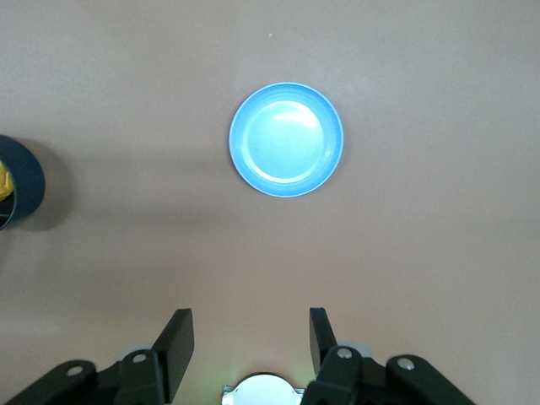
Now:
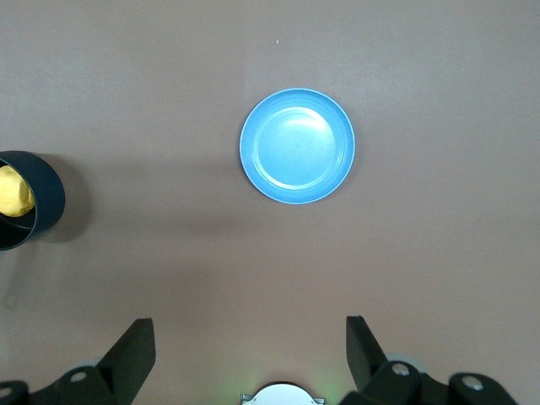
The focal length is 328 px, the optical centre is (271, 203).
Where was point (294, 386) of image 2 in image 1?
[276, 376]
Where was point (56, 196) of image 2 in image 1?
[36, 182]
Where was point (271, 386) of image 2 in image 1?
[252, 376]
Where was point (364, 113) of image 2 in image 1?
[353, 110]
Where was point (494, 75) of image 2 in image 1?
[476, 79]
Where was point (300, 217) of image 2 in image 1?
[287, 210]
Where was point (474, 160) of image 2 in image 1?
[454, 160]
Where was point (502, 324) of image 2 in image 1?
[474, 316]
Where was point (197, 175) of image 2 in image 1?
[184, 166]
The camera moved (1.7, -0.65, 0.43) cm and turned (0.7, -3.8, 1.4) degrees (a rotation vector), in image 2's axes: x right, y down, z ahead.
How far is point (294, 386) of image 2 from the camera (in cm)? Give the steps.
Match in image 1: (276, 376)
Lens distortion: small
With the camera's turn undone = (276, 376) rotated by (-0.7, 3.8, -1.4) degrees = (302, 381)
Parallax in x = 302 - 294 = 8 px, too small to triangulate
Depth by eye ≈ 69.0 cm
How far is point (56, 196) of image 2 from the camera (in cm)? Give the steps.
Match in image 1: (36, 182)
Lens distortion: small
With the camera's turn undone = (36, 182) rotated by (-0.7, 3.8, -1.4) degrees = (67, 192)
Parallax in x = 67 - 56 = 11 px
Pixels from centre = 67 - 271 = -204 px
Depth = (focal length * move right - pixels from centre * move ahead) / parallax = (328 * 1.7 - (-204) * 0.43) / 11 = (557.6 - (-87.72)) / 11 = 645.32 / 11 = 58.7 cm
